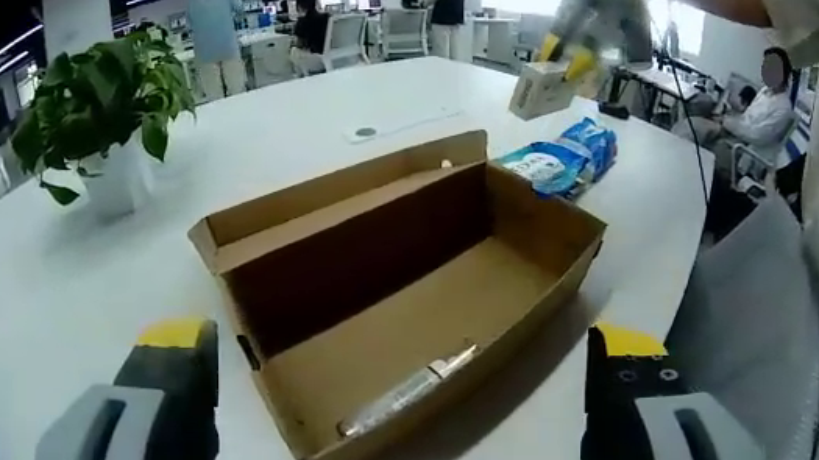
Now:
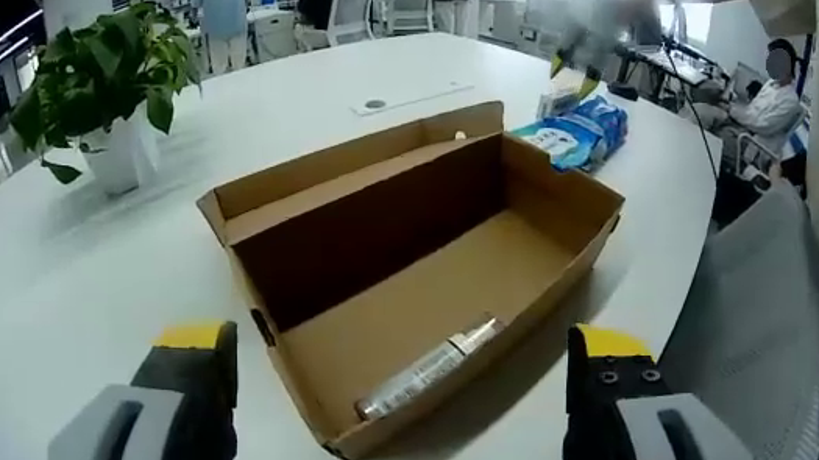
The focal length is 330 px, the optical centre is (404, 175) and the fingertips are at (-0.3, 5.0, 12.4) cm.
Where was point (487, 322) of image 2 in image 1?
[467, 348]
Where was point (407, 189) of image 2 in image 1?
[394, 218]
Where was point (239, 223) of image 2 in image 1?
[230, 251]
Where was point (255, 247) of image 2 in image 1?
[244, 275]
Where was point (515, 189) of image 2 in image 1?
[499, 216]
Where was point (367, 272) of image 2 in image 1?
[354, 298]
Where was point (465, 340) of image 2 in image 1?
[445, 366]
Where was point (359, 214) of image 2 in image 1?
[347, 242]
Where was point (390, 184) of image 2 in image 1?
[377, 213]
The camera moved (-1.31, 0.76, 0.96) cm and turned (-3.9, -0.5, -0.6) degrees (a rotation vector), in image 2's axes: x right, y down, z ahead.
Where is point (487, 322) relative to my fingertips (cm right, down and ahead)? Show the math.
Same point in image 1: (467, 348)
Lens distortion: large, but it mostly cancels out here
With the camera's turn undone = (467, 348) rotated by (3.9, 0.5, 0.6) degrees = (466, 321)
Disparity in x = 466 − 487 = -21 px
Pixels from centre = 466 − 404 = 62 px
Depth = (focal length × move right − pixels from centre × move ahead) / disparity = (330 × (-1.31) − 62 × 0.96) / (-21) = (-432.3 − 59.52) / (-21) = -491.82 / (-21) = 23.4 cm
Right of the camera ≈ 6.5 cm
Down from the camera ≈ 11.4 cm
Offset = (right, down, depth) − fingertips = (6.5, 11.4, 23.4) − (-0.3, 5.0, 12.4) = (6.8, 6.4, 11.0) cm
Would the fingertips close on that exact spot? no
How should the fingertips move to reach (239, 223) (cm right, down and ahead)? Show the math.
Same point in image 1: (230, 251)
Lens distortion: too large to triangulate
Depth by eye ≈ 32.4 cm
Right of the camera ≈ -17.9 cm
Down from the camera ≈ 5.2 cm
Offset = (right, down, depth) − fingertips = (-17.9, 5.2, 32.4) − (-0.3, 5.0, 12.4) = (-17.6, 0.2, 20.0) cm
Would the fingertips close on that exact spot? no
